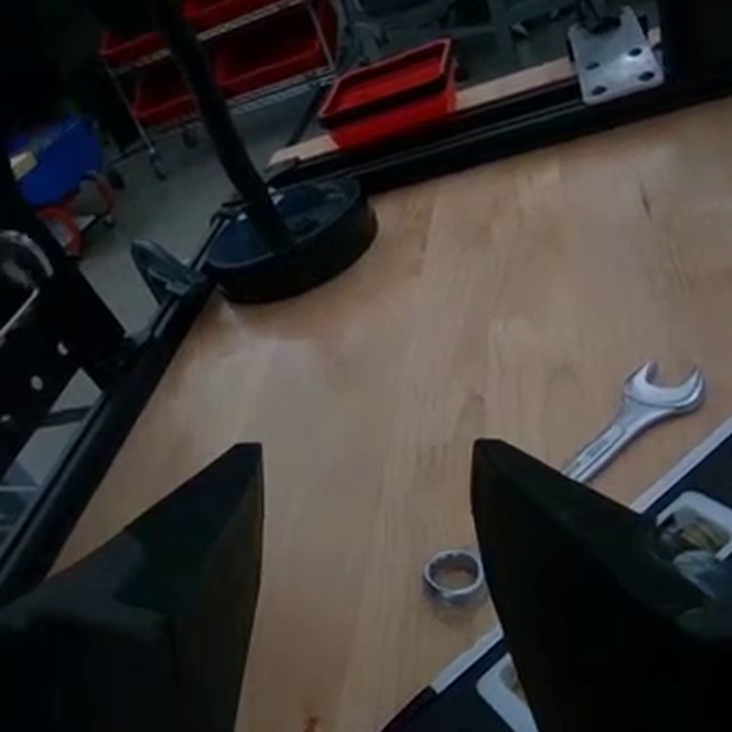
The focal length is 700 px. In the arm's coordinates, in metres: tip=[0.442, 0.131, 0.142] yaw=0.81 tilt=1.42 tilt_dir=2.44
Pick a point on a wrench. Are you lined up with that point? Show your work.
Wrench: at (630, 413)
Where the gripper would land if lowered straight down: below the image
Gap right in the image ≈ 0.079 m
Gap up in the image ≈ 0.147 m
Image right, in the arm's axes = (cos(yaw), sin(yaw)) = (cos(0.81), sin(0.81)) = (0.689, 0.724)
Image up, in the arm's axes = (-sin(yaw), cos(yaw)) = (-0.724, 0.689)
Move = gap right × image right + gap up × image up = 0.079 × (0.689, 0.724) + 0.147 × (-0.724, 0.689) = (-0.052, 0.158) m
Target = tip + move = (0.442, 0.131) + (-0.052, 0.158) = (0.390, 0.289) m
Distance to move = √((-0.052)² + 0.158²) = 0.166 m
Lined up (within 0.02 m)? 0.166 ≥ 0.02, so no
